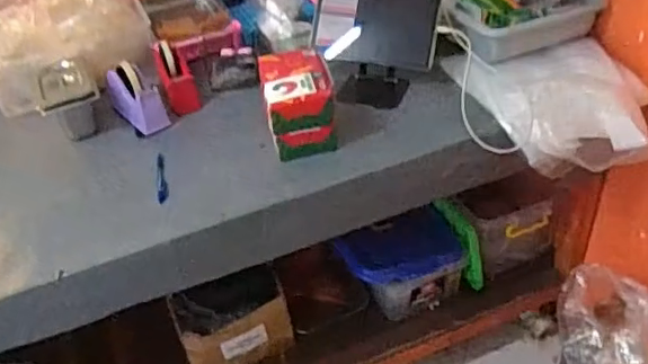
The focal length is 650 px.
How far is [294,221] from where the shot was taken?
1.258 meters

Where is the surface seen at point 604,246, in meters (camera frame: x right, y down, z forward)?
(0.671, 0.153, 1.563)

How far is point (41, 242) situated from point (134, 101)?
12.24 inches

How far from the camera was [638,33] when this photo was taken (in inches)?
49.25

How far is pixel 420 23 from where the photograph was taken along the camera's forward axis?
4.194 ft

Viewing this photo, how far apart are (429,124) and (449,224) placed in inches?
13.61

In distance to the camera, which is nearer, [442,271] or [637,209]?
[637,209]

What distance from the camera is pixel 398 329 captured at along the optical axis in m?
1.625

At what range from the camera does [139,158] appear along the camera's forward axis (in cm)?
123.5

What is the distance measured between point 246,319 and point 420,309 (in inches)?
17.04

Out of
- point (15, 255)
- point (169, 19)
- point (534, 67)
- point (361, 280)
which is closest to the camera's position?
point (15, 255)

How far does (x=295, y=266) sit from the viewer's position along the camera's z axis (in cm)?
151.3

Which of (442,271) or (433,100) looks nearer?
(433,100)

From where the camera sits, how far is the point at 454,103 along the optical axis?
4.095 feet

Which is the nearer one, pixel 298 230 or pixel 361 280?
pixel 298 230

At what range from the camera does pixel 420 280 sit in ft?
5.238

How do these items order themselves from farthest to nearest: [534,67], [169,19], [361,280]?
1. [361,280]
2. [169,19]
3. [534,67]

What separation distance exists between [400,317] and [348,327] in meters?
0.131

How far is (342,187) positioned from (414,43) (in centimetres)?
32.3

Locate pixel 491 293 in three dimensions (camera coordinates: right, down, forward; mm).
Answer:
(428, 284, 1666)

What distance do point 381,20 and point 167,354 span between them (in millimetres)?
875

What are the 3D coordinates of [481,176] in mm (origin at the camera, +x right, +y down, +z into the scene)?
(302, -11, 1244)

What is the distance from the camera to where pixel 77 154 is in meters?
1.206
